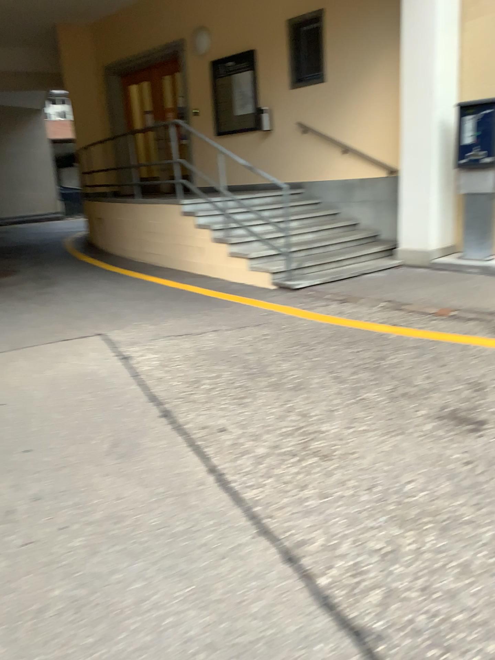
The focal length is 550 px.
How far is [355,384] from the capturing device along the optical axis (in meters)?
3.42

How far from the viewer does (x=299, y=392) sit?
3.34 meters

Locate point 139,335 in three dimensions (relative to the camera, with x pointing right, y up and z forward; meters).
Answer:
(-0.86, -0.10, 4.39)

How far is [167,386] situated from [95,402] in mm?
451

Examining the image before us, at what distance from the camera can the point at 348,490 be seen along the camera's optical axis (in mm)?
2367

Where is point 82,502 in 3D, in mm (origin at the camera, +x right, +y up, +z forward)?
(-708, -777, 2357)

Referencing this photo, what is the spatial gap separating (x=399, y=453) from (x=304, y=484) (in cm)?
53

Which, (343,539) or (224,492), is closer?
(343,539)

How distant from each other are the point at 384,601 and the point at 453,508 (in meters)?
0.61

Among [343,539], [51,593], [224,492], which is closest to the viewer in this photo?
[51,593]

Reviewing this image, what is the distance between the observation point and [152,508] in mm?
2303

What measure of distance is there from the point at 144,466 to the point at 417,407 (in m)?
1.54

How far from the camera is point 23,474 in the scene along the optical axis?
2.59m

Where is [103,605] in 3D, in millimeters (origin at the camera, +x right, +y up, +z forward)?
(-477, -943, 1819)

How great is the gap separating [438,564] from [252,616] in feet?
2.25

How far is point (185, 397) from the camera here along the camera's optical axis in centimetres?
331

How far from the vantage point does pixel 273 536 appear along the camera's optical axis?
6.91 ft

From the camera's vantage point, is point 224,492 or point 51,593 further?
point 224,492

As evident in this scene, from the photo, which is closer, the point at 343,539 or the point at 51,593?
the point at 51,593

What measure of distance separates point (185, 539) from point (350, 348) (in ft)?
7.42

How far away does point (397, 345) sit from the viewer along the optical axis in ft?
13.2

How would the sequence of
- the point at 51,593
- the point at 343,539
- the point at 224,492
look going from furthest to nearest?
the point at 224,492 > the point at 343,539 > the point at 51,593

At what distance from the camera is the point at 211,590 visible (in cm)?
186
